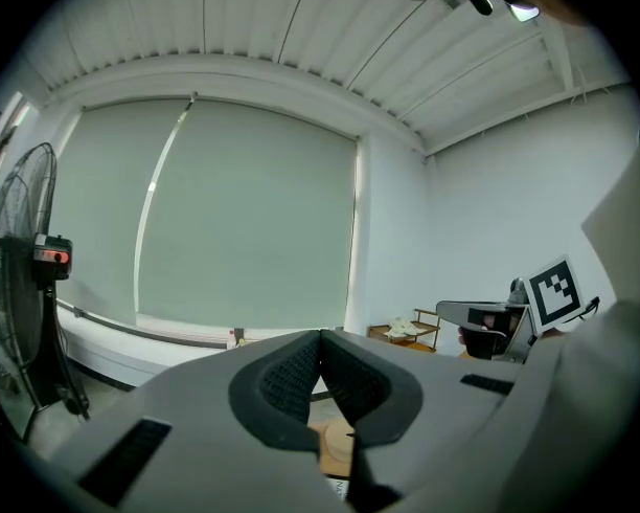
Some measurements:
Q: I want to know how far the point at (440, 285) is from the camera.
A: 1.81 meters
Q: Distance of the point at (390, 217) from camera < 0.77 meters? (Y/N)
A: N
Q: Is the point at (358, 187) less than 3.9 meters out from the lens? (Y/N)
A: Y
Q: Estimate the distance between the camera and the point at (301, 177).
A: 1.45 meters
Q: Which has the larger depth value, the point at (345, 262) or the point at (257, 272)?
A: the point at (345, 262)
